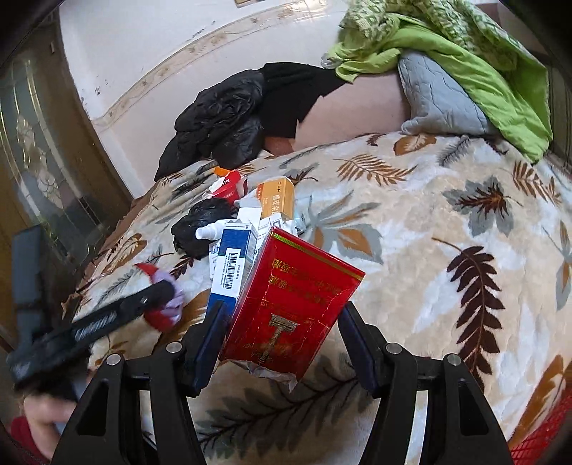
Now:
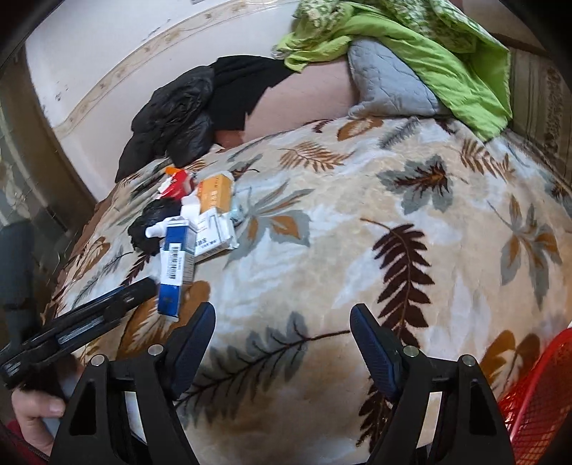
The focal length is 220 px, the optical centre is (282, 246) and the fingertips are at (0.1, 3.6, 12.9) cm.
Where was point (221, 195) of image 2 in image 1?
[285, 200]
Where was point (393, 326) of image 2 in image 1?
[470, 352]
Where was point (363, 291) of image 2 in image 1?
[442, 315]
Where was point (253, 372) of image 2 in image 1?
[321, 402]
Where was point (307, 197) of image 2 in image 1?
[375, 212]
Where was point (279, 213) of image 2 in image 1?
[345, 226]
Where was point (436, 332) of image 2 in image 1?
[506, 357]
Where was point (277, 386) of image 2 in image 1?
[348, 417]
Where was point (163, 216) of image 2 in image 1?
[215, 218]
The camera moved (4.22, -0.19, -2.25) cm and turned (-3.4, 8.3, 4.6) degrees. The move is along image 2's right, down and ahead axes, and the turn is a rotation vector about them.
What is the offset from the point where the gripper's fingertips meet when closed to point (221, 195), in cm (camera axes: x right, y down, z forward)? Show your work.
Match in image 1: (285, 200)
Lens distortion: too large to triangulate
Depth ≈ 28.4 cm
Right of the camera ≈ -8.2 cm
Down from the camera ≈ -7.0 cm
From the fingertips = (right, down, depth) - fingertips = (-8.2, -7.0, 28.4) - (0.1, 3.6, 12.9) = (-8.3, -10.6, 15.5) cm
Between the fingers? no
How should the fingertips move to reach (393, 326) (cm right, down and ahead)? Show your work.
Match in image 1: (470, 352)
Lens distortion: too large to triangulate
Depth ≈ 15.2 cm
Right of the camera ≈ 9.0 cm
Down from the camera ≈ 6.4 cm
From the fingertips = (right, down, depth) - fingertips = (9.0, 6.4, 15.2) - (0.1, 3.6, 12.9) = (8.9, 2.8, 2.3) cm
Between the fingers? no
